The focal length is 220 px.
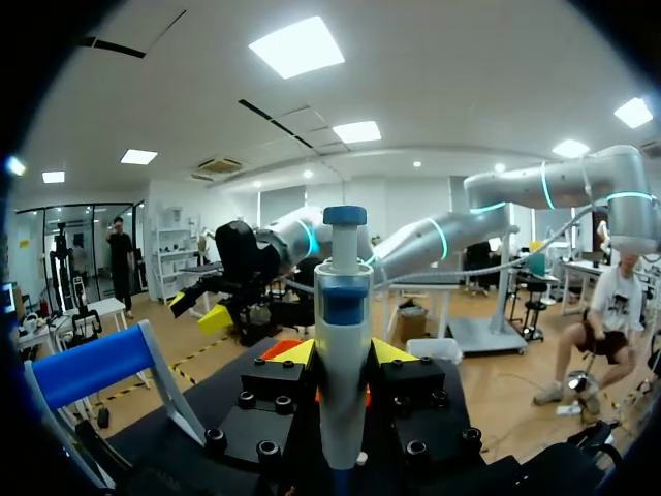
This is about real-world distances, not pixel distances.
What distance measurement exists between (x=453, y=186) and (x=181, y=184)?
251.16 inches

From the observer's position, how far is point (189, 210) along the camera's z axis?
4088 millimetres

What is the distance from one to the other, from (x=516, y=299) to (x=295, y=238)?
408.7 cm

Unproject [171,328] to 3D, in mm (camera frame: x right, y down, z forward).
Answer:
(-2358, 972, 2278)

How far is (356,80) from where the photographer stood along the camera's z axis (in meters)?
1.57

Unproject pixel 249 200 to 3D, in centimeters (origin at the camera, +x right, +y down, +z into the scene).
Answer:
(-279.8, -175.9, 614.6)

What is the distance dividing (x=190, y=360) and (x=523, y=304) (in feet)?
15.22

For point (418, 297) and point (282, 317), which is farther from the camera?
point (418, 297)

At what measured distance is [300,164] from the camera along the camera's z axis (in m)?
3.85

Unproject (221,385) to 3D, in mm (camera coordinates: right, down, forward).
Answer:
(-330, 353, 466)

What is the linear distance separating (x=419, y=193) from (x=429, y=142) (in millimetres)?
1857

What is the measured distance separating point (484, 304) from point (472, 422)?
2.69 m

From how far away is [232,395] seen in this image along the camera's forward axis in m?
0.44

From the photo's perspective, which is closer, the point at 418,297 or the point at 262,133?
the point at 262,133

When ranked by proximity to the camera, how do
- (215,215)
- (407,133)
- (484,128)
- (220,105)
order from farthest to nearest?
1. (215,215)
2. (407,133)
3. (484,128)
4. (220,105)

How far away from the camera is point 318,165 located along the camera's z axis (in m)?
4.02

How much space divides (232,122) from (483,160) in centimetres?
422.0

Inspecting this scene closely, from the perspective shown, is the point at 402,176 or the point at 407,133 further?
the point at 402,176

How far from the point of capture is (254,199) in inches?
249.07

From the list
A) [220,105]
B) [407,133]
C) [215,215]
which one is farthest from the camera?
[215,215]

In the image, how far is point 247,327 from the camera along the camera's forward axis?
7.677ft

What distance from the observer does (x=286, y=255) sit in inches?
14.58

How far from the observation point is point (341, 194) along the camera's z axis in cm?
538.1
